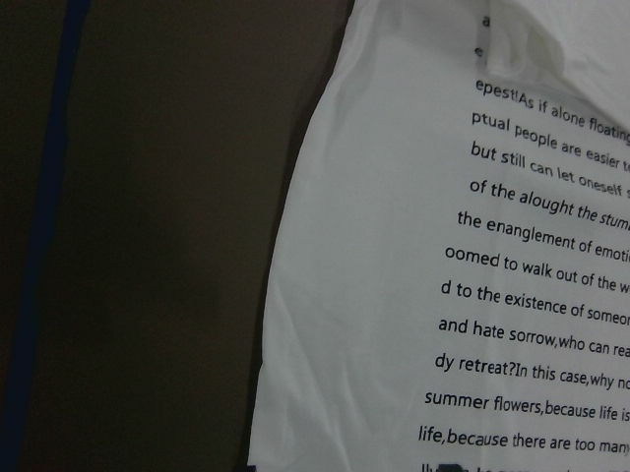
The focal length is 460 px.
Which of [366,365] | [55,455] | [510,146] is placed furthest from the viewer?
[510,146]

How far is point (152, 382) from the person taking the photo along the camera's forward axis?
0.227 meters

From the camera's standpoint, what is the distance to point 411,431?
0.270 metres

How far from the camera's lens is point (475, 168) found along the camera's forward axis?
0.289 metres

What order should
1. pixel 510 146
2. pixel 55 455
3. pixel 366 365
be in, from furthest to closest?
pixel 510 146, pixel 366 365, pixel 55 455

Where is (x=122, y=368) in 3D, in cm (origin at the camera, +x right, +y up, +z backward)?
(-9.4, -6.3, -22.3)

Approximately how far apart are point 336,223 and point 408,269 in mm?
53

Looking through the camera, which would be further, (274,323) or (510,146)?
(510,146)

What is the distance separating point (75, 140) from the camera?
217 millimetres

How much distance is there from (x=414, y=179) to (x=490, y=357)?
4.80 inches

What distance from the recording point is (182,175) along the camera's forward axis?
0.762 feet

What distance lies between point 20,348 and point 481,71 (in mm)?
301

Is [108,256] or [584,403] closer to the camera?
[108,256]

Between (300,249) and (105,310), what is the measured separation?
0.102m

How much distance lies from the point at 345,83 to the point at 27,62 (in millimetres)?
159

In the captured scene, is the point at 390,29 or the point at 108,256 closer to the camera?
the point at 108,256

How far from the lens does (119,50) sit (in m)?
0.225

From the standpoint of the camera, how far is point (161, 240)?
0.228 meters

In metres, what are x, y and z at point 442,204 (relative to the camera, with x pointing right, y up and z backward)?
(0.078, 0.021, -0.282)

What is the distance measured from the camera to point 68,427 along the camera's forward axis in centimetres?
21.5

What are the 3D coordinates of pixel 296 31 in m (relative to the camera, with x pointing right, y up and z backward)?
(-0.010, 0.115, -0.254)

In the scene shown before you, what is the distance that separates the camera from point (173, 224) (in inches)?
9.07

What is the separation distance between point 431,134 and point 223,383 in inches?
7.38
